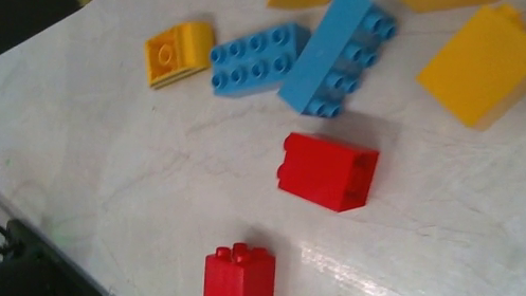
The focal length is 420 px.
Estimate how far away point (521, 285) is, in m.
0.184
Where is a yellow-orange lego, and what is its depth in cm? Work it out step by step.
Location: (492, 62)
Opposite edges: (459, 31), (522, 94)
Size in pixels = sqrt((522 - 459)^2 + (94 - 31)^2) = 89 px
Real size: about 3.6 cm
Depth = focal length * real size / size in pixels = 420 * 3.6 / 89 = 17.0 cm
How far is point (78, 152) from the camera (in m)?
0.408
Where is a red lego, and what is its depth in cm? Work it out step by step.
Location: (327, 171)
Opposite edges: (283, 161), (369, 184)
Size in pixels = sqrt((369 - 283)^2 + (184 - 161)^2) = 89 px
Real size: about 4.7 cm
Depth = focal length * real size / size in pixels = 420 * 4.7 / 89 = 22.2 cm
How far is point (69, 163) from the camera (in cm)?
41.9
